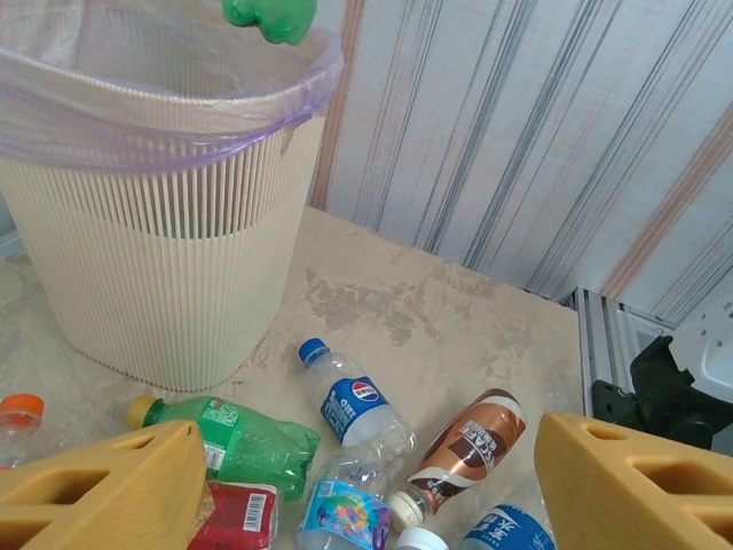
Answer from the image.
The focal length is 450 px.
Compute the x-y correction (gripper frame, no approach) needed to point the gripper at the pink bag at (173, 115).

left: 4.2 inches; up: 1.7 inches

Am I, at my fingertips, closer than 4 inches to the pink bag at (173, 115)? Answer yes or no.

no

